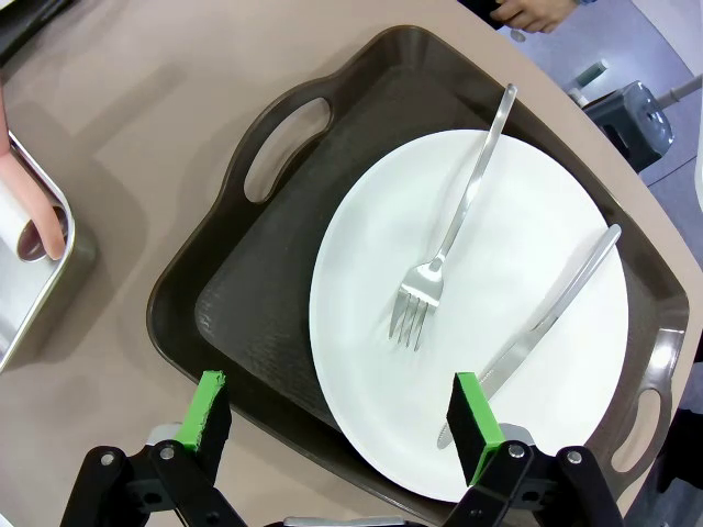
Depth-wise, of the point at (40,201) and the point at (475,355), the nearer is the point at (40,201).
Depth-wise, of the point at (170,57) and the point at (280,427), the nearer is the point at (280,427).
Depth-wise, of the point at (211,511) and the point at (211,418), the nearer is the point at (211,511).
